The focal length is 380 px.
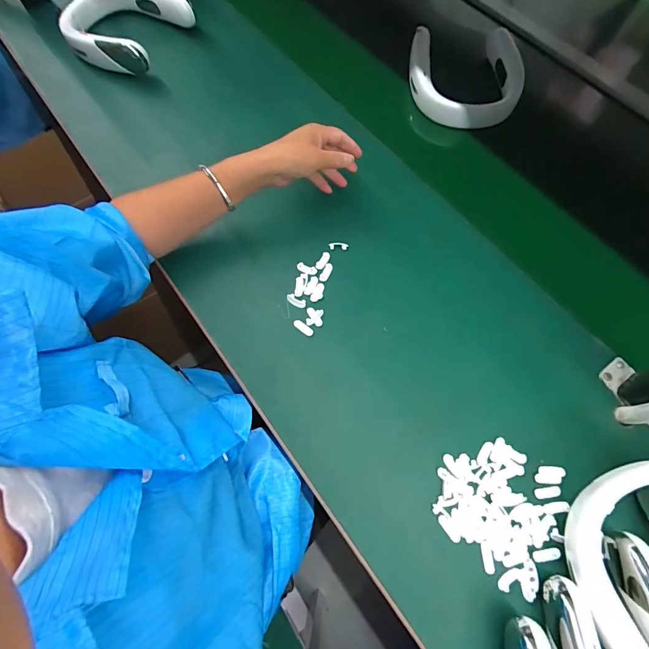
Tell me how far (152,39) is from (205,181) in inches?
16.68

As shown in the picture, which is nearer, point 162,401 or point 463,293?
point 162,401

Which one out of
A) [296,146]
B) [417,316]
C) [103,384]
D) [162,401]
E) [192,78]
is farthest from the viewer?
[192,78]

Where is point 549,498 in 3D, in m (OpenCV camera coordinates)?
(0.245, 0.187, 0.418)

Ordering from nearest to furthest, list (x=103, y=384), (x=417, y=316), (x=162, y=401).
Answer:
(x=103, y=384) < (x=162, y=401) < (x=417, y=316)

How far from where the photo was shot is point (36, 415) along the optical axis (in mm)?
215

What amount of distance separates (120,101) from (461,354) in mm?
693

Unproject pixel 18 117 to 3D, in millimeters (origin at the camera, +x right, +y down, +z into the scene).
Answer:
(-875, -598, 1111)

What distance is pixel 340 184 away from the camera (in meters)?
0.55

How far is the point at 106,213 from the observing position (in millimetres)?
431

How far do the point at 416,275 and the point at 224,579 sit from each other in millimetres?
396

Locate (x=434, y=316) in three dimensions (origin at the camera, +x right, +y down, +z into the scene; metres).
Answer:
(0.147, -0.012, 0.504)

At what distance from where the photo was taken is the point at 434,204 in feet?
1.81

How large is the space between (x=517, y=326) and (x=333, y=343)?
24.0cm

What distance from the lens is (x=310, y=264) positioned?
0.52 m

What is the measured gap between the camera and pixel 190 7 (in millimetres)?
656

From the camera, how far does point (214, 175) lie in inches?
17.93

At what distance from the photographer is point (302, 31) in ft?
2.46

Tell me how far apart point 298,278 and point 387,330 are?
0.448 feet

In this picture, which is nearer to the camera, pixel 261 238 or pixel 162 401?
pixel 162 401

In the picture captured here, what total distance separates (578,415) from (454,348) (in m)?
0.16

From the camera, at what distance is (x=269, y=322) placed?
49.2 cm

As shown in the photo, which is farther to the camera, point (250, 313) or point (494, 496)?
point (250, 313)
